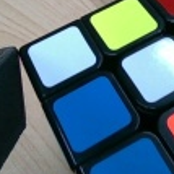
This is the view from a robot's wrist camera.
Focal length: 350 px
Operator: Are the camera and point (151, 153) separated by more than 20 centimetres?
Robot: No
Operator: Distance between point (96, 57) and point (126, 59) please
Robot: Roughly 0.7 centimetres
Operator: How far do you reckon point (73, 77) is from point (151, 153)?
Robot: Roughly 2.3 centimetres
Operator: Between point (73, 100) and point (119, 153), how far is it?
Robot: Roughly 1.5 centimetres
